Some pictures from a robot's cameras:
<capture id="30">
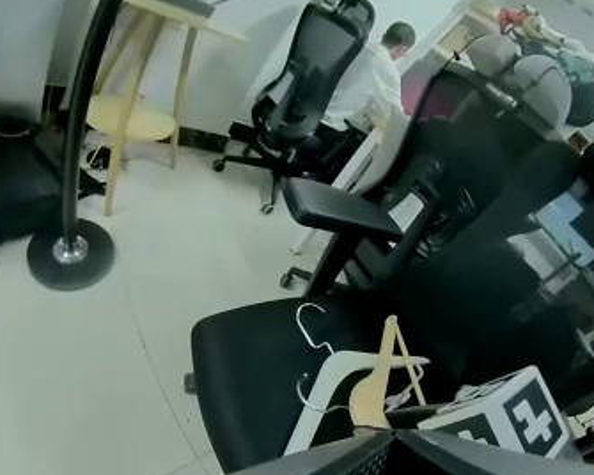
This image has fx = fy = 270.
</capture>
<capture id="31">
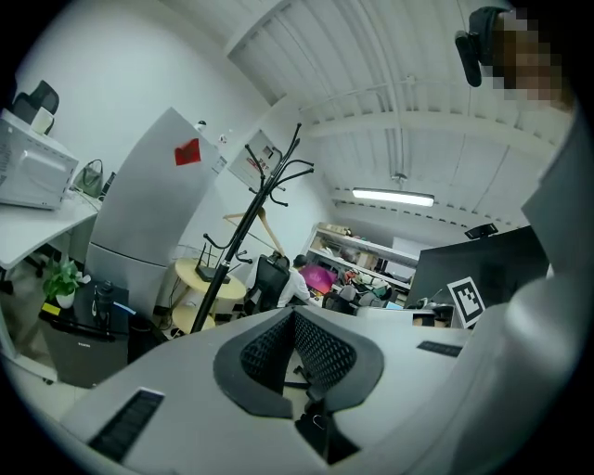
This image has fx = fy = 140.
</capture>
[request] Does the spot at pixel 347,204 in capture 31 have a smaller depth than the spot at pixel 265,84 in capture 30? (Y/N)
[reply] N
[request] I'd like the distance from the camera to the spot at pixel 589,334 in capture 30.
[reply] around 11.0 inches
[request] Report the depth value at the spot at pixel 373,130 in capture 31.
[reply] around 55.9 inches
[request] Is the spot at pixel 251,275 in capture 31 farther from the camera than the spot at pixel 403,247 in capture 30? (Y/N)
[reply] Y
